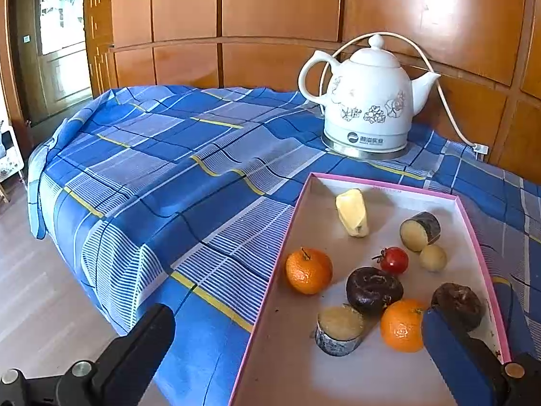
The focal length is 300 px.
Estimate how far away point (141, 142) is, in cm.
50.0
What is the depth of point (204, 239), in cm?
29.4
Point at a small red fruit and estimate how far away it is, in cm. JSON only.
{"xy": [394, 261], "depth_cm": 25.0}
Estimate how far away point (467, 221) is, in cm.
28.7
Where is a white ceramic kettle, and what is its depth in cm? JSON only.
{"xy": [370, 100], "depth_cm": 40.4}
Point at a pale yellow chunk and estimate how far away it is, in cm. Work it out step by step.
Location: (352, 209)
Edges: (347, 191), (358, 236)
Apparent size = sqrt((358 - 347)**2 + (236 - 191)**2) = 46 px
Physical size ~ 4.9 cm
Depth = focal length * physical size / apparent size = 300 * 4.9 / 46 = 32.0 cm
